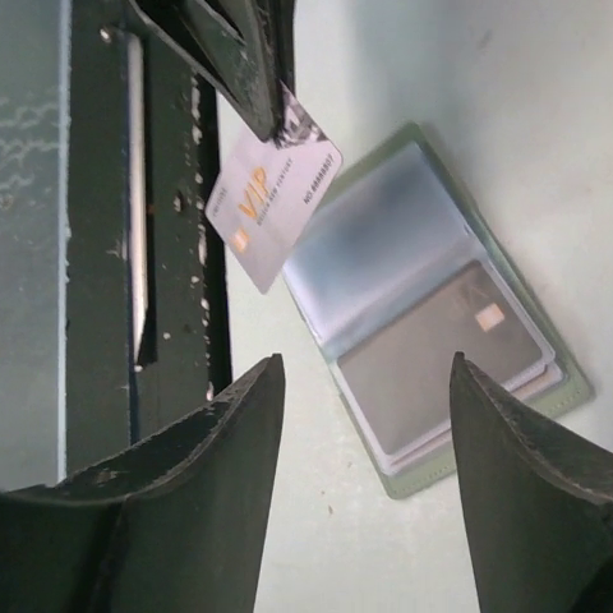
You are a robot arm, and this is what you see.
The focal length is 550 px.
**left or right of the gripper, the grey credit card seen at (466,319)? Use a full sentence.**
To reach the grey credit card seen at (466,319), the hand has to go right.

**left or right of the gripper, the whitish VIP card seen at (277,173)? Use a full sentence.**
To reach the whitish VIP card seen at (277,173), the hand has to go left.

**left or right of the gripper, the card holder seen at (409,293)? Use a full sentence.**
To reach the card holder seen at (409,293), the hand has to go right.

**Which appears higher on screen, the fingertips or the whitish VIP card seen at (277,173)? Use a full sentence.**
In the shot, the whitish VIP card seen at (277,173) appears higher than the fingertips.

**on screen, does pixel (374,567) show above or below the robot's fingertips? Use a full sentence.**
In the 2D image, pixel (374,567) is below the robot's fingertips.

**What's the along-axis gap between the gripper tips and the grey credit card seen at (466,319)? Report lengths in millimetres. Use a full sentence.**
Depth-wise, along the approach, the grey credit card seen at (466,319) lies in front of the fingers by 70 mm.

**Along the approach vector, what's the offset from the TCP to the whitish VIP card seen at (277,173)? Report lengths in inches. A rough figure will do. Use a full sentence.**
Depth-wise, along the approach, the whitish VIP card seen at (277,173) lies in front of the fingers by 4 in.

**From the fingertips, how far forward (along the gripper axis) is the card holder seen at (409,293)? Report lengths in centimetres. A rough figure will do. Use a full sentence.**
Ignoring sideways offset, the card holder seen at (409,293) is ahead of the fingertips along the approach axis by 9 cm.

